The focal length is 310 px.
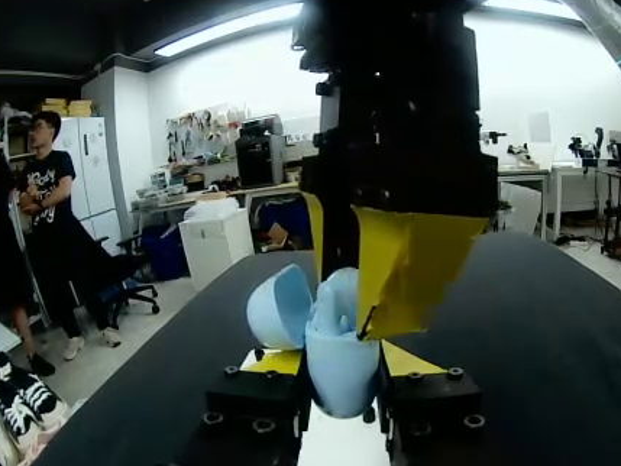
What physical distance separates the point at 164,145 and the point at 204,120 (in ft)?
2.25

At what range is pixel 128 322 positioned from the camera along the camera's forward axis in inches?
81.48

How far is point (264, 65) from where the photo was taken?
3.00 metres

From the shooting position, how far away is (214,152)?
332.9 cm

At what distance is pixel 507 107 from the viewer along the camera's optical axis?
241.6cm

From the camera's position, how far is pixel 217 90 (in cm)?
317.6

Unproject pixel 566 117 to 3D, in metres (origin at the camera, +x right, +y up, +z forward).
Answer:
(2.704, 1.255, 2.242)

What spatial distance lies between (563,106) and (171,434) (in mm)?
3792

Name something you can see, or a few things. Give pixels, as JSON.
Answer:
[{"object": "open earbud case", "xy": [335, 332]}]

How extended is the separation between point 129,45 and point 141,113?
932mm

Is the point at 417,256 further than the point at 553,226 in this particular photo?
No

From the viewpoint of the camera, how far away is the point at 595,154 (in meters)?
1.81

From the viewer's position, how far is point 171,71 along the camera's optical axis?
3.25 m

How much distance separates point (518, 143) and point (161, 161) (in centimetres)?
414.3

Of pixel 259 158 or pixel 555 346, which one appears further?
pixel 259 158

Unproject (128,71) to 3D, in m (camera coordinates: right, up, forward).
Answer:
(-2.386, 1.993, 2.973)

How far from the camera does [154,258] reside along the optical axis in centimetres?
284.1
